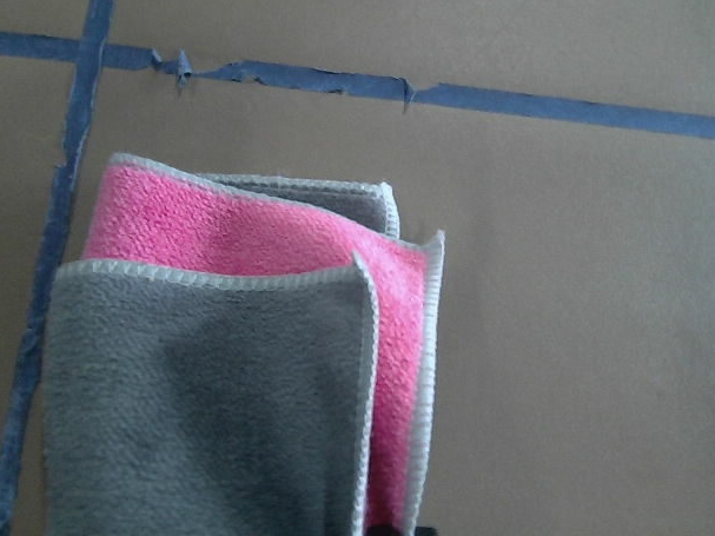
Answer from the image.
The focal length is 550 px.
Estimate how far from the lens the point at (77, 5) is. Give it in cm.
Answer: 22.3 cm
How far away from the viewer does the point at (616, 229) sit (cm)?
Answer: 22.3 cm
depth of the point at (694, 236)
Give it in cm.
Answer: 22.5 cm
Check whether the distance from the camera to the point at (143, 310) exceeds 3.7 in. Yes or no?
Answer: Yes
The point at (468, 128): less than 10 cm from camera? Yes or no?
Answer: No
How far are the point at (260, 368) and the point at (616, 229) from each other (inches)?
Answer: 6.1 in
